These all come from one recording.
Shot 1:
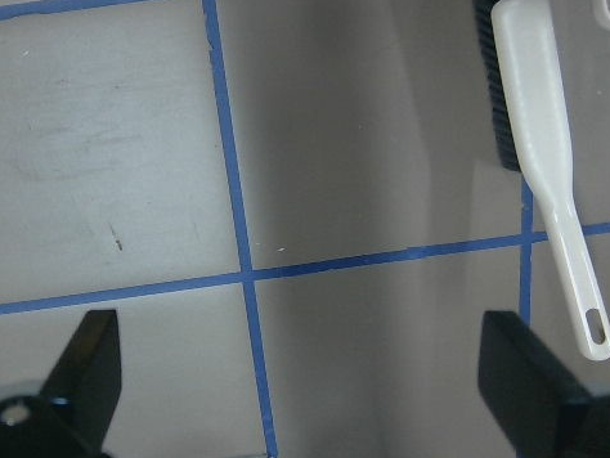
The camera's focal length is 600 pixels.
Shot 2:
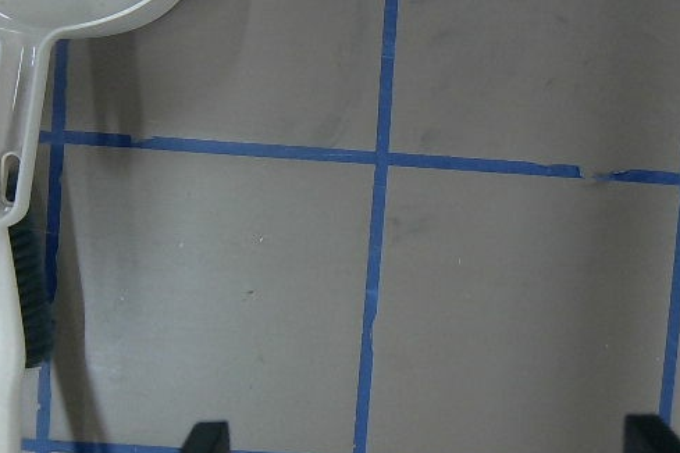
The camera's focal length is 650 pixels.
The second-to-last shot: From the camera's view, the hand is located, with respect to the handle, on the left.
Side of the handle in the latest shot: left.
